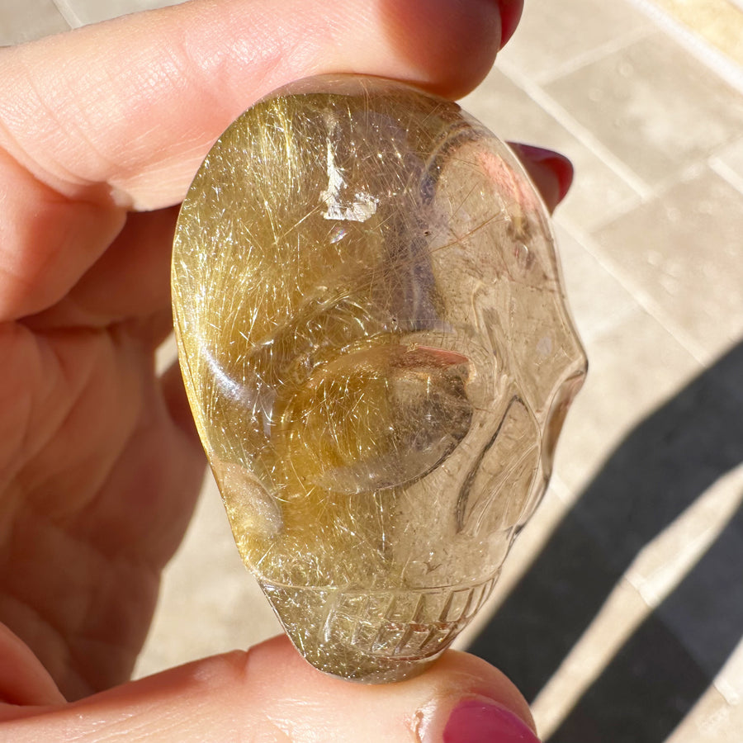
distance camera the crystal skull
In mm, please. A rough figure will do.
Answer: 134 mm
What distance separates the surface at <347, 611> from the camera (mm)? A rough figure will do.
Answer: 137 mm
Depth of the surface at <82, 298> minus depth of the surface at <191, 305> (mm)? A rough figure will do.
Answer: 61 mm
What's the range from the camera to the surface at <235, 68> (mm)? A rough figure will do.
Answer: 163 mm
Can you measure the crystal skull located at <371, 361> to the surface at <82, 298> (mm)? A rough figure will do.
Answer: 79 mm
